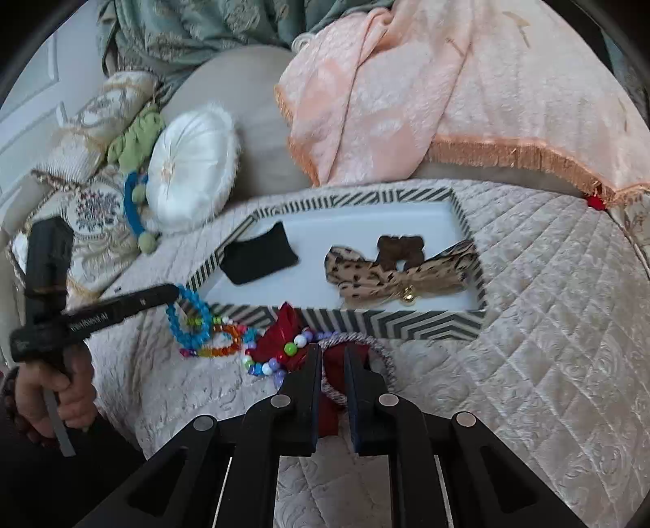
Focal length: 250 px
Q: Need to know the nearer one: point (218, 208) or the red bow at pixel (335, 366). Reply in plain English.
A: Point (218, 208) and the red bow at pixel (335, 366) differ in depth, and the closer of them is the red bow at pixel (335, 366).
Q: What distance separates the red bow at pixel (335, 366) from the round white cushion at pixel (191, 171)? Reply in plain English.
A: Measured in 3D, the distance from the red bow at pixel (335, 366) to the round white cushion at pixel (191, 171) is 59.7 cm.
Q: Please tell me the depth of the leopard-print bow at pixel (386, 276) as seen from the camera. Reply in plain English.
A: From the lens, the leopard-print bow at pixel (386, 276) is about 21.7 cm away.
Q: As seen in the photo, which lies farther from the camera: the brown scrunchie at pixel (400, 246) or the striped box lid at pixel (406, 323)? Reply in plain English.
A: Ranking the brown scrunchie at pixel (400, 246) and the striped box lid at pixel (406, 323) by depth, the farther comes out as the brown scrunchie.
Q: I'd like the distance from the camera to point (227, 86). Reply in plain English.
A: The estimated depth of point (227, 86) from the camera is 49.0 cm.
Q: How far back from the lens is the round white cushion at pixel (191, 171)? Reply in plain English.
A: From the lens, the round white cushion at pixel (191, 171) is about 50.6 cm away.
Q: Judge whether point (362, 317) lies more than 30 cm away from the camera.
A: No.
